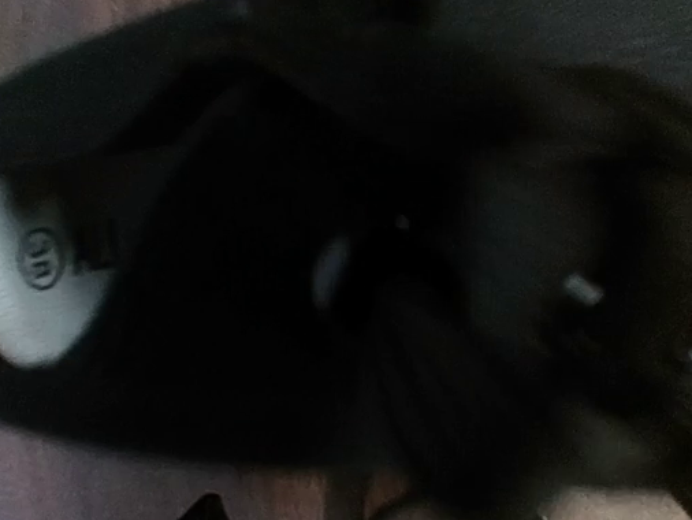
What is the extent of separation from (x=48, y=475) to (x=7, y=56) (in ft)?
0.422

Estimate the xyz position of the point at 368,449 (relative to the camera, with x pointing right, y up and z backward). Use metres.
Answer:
(0.005, -0.041, -0.094)

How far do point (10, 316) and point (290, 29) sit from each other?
8.7cm

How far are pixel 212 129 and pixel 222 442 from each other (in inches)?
2.79

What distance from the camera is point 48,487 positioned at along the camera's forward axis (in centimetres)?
11.3

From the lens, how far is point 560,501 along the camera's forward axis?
8.9 cm

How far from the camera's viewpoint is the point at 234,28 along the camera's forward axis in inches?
3.67

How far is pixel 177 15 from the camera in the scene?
0.095 metres

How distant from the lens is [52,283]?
0.273 ft

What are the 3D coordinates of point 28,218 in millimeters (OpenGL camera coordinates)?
(-68, 10, -82)

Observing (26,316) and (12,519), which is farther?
(12,519)

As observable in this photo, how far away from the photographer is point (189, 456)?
4.02 inches

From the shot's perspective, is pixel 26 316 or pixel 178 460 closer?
pixel 26 316

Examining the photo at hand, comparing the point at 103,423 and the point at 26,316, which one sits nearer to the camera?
the point at 26,316

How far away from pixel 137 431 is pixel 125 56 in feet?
0.307

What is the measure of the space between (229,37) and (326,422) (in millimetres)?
88

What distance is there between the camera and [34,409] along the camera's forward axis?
0.361 feet

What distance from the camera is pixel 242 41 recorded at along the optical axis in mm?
93

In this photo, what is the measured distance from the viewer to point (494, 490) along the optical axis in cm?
9.0

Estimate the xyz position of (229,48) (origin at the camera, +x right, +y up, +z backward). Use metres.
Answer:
(-0.026, 0.047, -0.094)

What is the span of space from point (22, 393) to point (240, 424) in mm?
74
